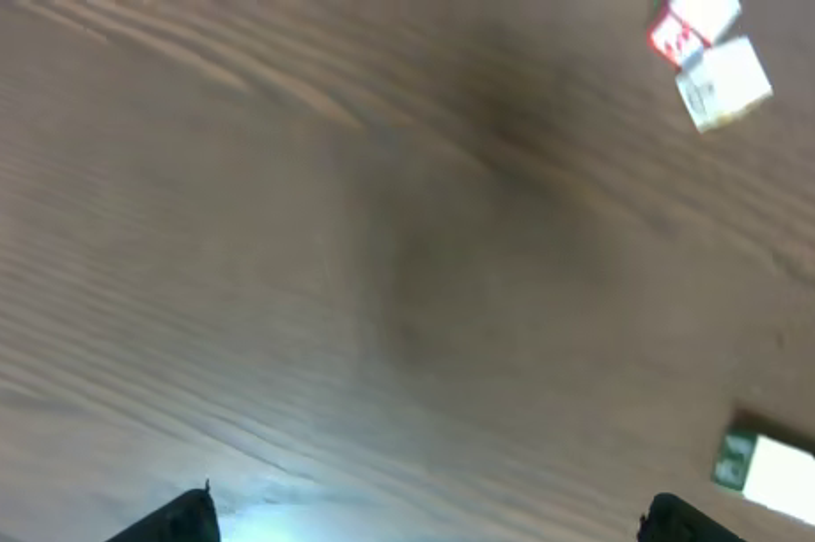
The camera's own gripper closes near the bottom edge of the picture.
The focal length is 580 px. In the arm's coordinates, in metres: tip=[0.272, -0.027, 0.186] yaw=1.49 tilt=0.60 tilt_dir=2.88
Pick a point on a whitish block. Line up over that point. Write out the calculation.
Whitish block: at (723, 82)
Going straight down, the gripper lands at: (379, 440)
Offset right in the image ~ 0.175 m
Offset up in the image ~ 0.185 m
Image right, in the arm's axes = (cos(yaw), sin(yaw)) = (cos(1.49), sin(1.49)) = (0.081, 0.997)
Image up, in the arm's axes = (-sin(yaw), cos(yaw)) = (-0.997, 0.081)
Move = offset right * image right + offset up * image up = 0.175 * (0.081, 0.997) + 0.185 * (-0.997, 0.081) = (-0.170, 0.189) m
Target = tip + move = (0.272, -0.027) + (-0.170, 0.189) = (0.102, 0.162) m
Distance to move = sqrt((-0.170)**2 + 0.189**2) = 0.254 m
Lined up before moving (within 0.02 m)? 0.254 >= 0.02, so no
